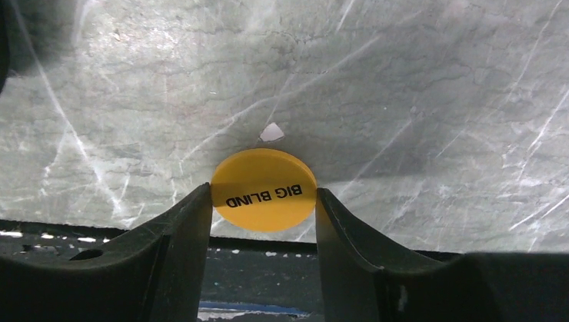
The range from the camera to the point at x=31, y=159 is 0.149 metres.
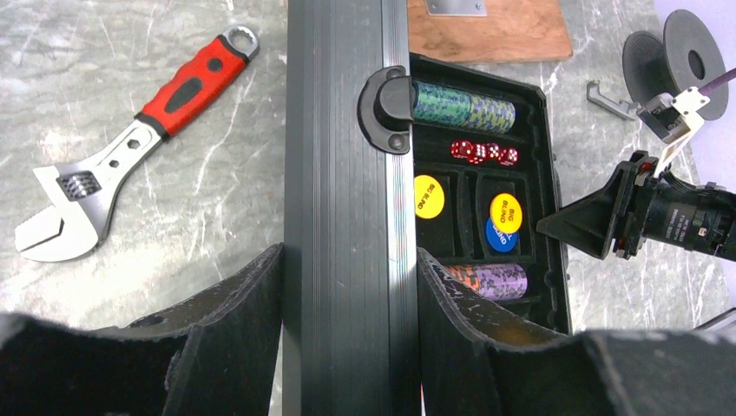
The range from the camera to the point at x=371, y=66 is 0.135 metres.
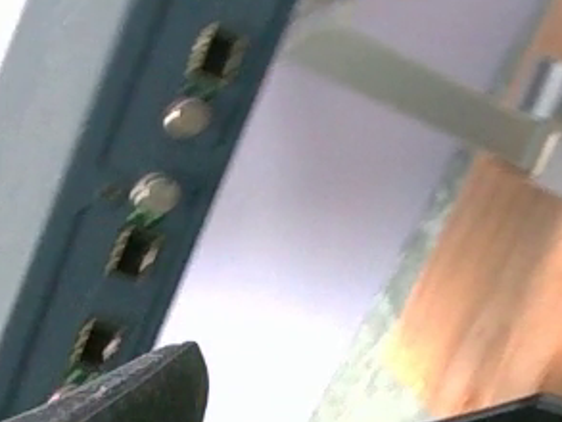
The range from the camera to the point at x=371, y=77 is 0.412 metres.
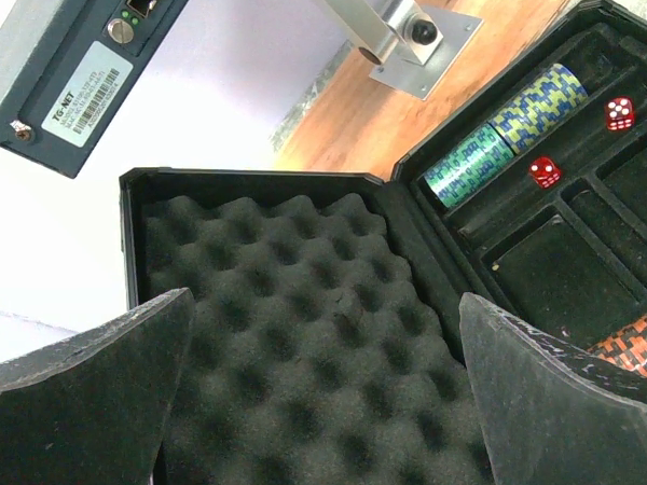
The range from the camera to the point at x=464, y=68 is 0.453 metres.
